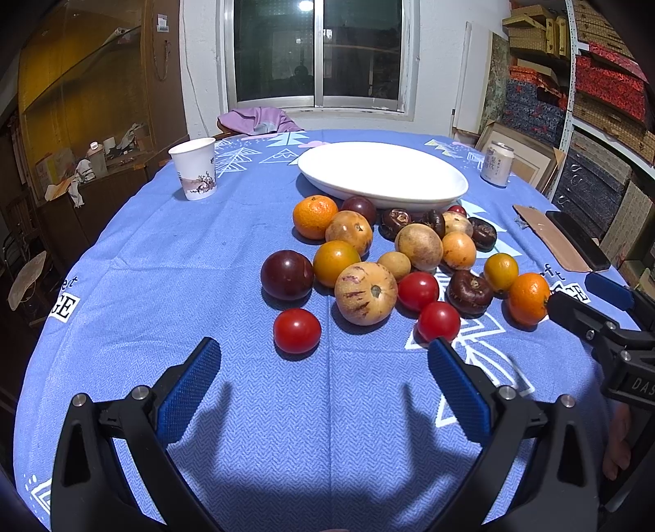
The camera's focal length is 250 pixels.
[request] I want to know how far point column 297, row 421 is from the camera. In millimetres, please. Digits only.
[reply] 124
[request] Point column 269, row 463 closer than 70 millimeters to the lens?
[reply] no
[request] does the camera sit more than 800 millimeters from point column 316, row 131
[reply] no
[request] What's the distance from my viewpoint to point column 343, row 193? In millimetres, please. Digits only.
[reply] 276
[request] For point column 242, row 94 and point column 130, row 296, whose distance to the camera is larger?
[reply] point column 242, row 94
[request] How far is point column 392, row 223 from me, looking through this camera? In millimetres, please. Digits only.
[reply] 251
